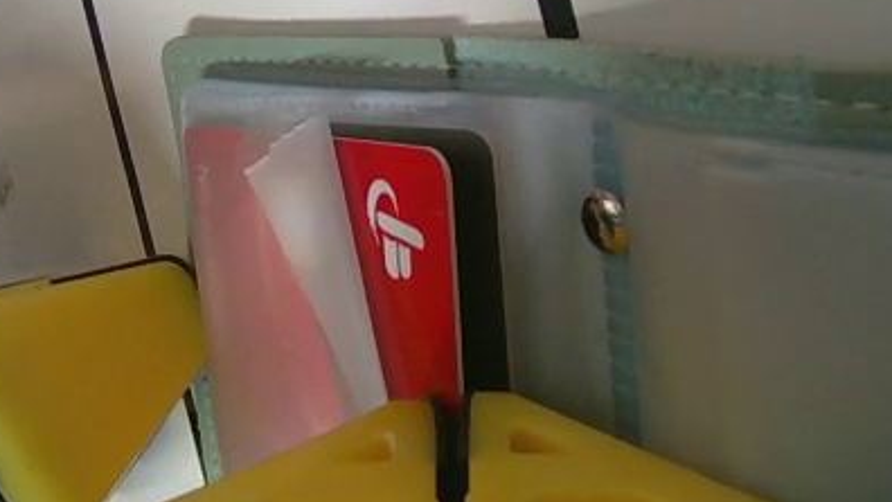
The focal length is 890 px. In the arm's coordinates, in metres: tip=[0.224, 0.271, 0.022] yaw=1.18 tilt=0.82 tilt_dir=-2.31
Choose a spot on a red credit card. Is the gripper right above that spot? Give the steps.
Red credit card: pixel (402, 246)
Spot straight below the gripper: (526, 405)
Error right in the picture ≈ -0.007 m
Error up in the picture ≈ 0.021 m
Picture right, in the arm's axes = (cos(yaw), sin(yaw)) = (cos(1.18), sin(1.18)) = (0.381, 0.925)
Picture up, in the arm's axes = (-sin(yaw), cos(yaw)) = (-0.925, 0.381)
Move = error right × picture right + error up × picture up = -0.007 × (0.381, 0.925) + 0.021 × (-0.925, 0.381) = (-0.022, 0.002) m
Goal = tip + move = (0.224, 0.271) + (-0.022, 0.002) = (0.202, 0.273) m
Distance to move = √((-0.022)² + 0.002²) = 0.022 m
Lined up (within 0.02 m)? 0.022 ≥ 0.02, so no
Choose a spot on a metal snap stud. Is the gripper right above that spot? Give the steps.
Metal snap stud: pixel (609, 223)
Spot straight below the gripper: (526, 405)
Error right in the picture ≈ 0.014 m
Error up in the picture ≈ 0.026 m
Picture right, in the arm's axes = (cos(yaw), sin(yaw)) = (cos(1.18), sin(1.18)) = (0.381, 0.925)
Picture up, in the arm's axes = (-sin(yaw), cos(yaw)) = (-0.925, 0.381)
Move = error right × picture right + error up × picture up = 0.014 × (0.381, 0.925) + 0.026 × (-0.925, 0.381) = (-0.019, 0.023) m
Goal = tip + move = (0.224, 0.271) + (-0.019, 0.023) = (0.205, 0.294) m
Distance to move = √((-0.019)² + 0.023²) = 0.030 m
Lined up (within 0.02 m)? 0.030 ≥ 0.02, so no
